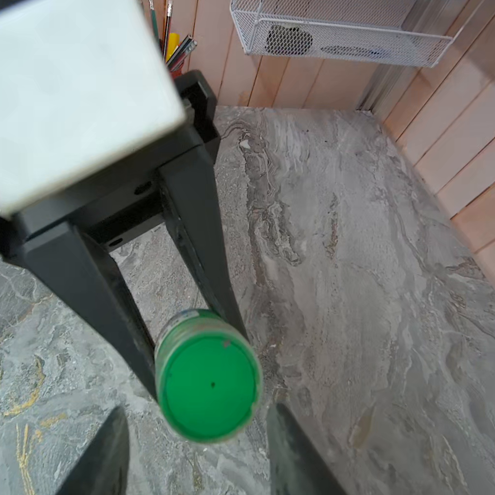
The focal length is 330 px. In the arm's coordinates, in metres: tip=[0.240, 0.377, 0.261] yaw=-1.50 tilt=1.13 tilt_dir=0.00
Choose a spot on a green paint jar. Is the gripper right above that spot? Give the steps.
Green paint jar: at (209, 373)
Going straight down, the gripper lands at: (203, 424)
Gap right in the image: about 0.001 m
Gap up in the image: about 0.012 m
Image right, in the arm's axes = (cos(yaw), sin(yaw)) = (cos(-1.50), sin(-1.50)) = (0.071, -0.997)
Image up, in the arm's axes = (-sin(yaw), cos(yaw)) = (0.997, 0.071)
Move = gap right * image right + gap up * image up = 0.001 * (0.071, -0.997) + 0.012 * (0.997, 0.071) = (0.012, 0.000) m
Goal = tip + move = (0.240, 0.377) + (0.012, 0.000) = (0.252, 0.377) m
Length of the move = sqrt(0.012^2 + 0.000^2) = 0.012 m
Lined up (within 0.02 m)? 0.012 < 0.02, so yes
